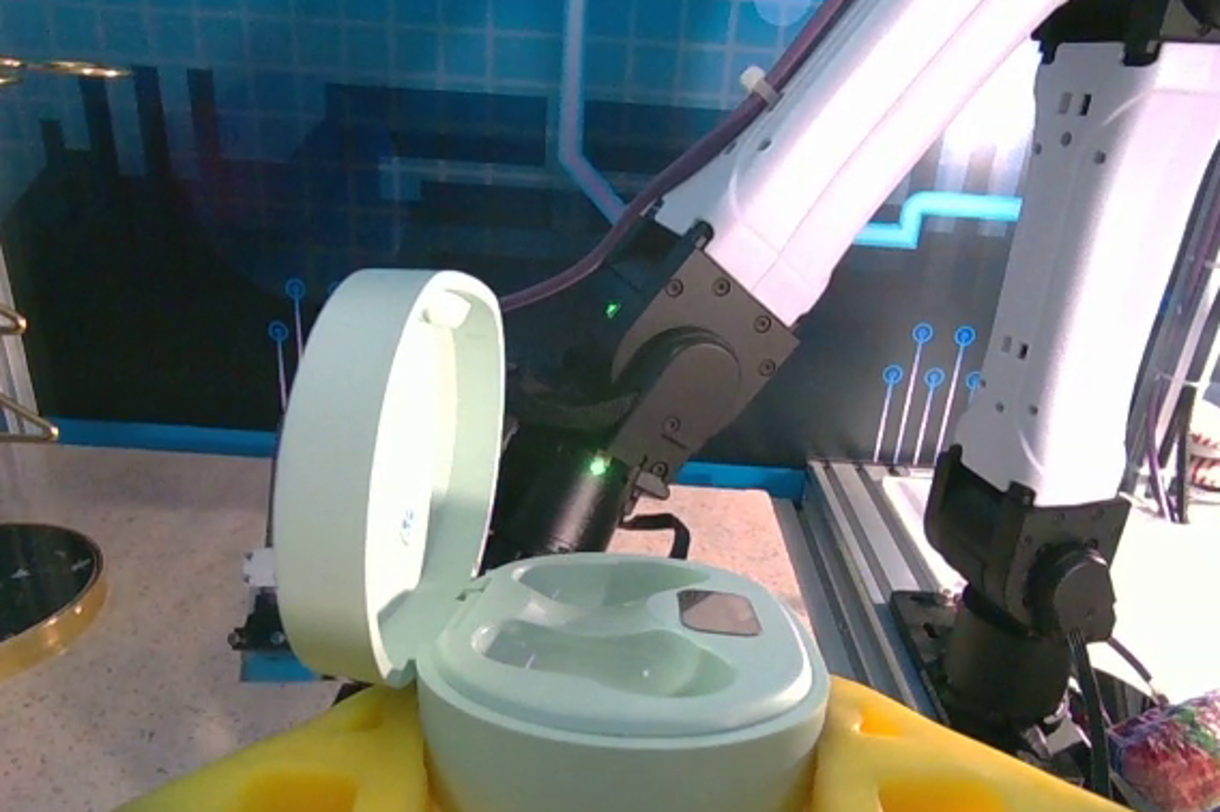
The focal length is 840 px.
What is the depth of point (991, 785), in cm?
6.6
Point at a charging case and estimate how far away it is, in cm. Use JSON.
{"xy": [621, 705], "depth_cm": 6.6}
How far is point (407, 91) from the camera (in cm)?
64.8
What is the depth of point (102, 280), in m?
0.715
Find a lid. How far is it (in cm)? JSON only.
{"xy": [344, 469], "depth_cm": 6.3}
